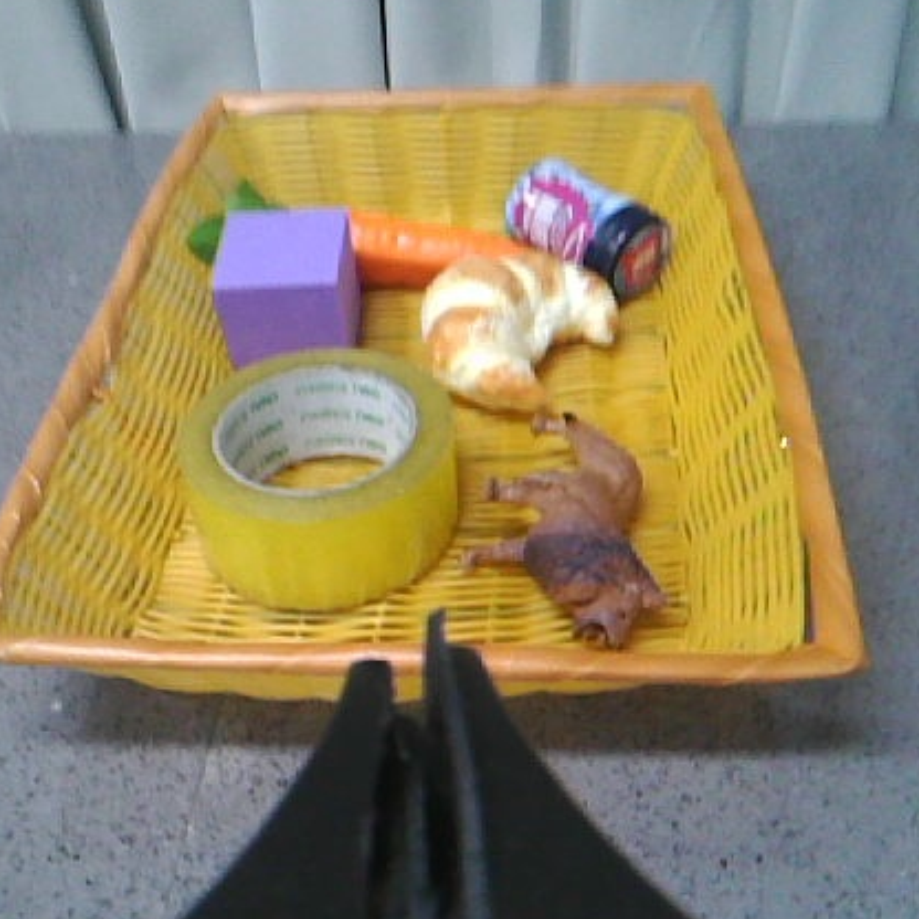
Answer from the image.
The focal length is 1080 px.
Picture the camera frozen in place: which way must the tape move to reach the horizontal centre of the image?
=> Right
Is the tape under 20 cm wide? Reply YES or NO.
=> YES
